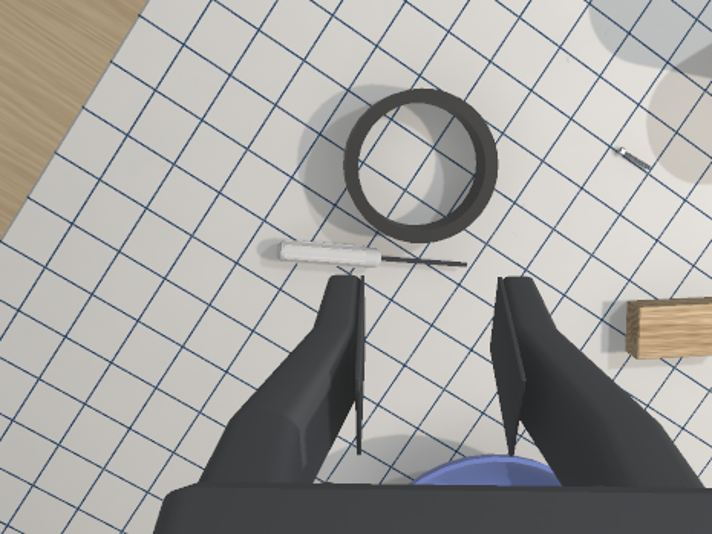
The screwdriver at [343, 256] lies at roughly 42.3 centimetres from the camera.
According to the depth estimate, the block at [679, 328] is 44.3 centimetres from the camera.
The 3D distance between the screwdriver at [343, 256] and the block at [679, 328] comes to 22.1 centimetres.
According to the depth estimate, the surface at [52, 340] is 43.5 centimetres from the camera.
